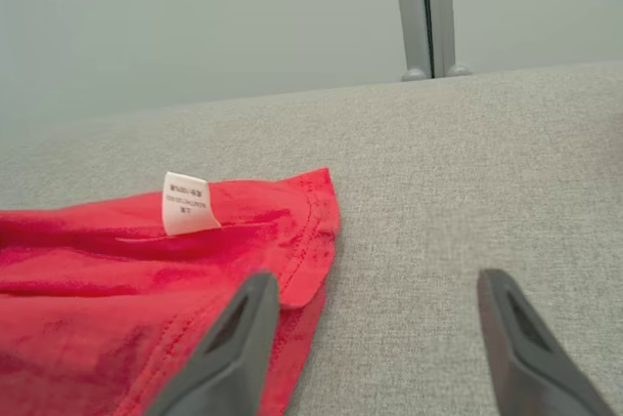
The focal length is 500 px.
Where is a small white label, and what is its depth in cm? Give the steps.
Position in the image: (188, 205)
Edges: (183, 175), (193, 231)
Size in the image = sqrt((193 - 183)^2 + (231 - 175)^2) = 57 px
Physical size: about 2.7 cm
Distance from the camera = focal length * physical size / size in the image = 500 * 2.7 / 57 = 23.7 cm
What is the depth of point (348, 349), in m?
0.21
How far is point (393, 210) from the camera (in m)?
0.27
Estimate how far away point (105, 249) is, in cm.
24.8
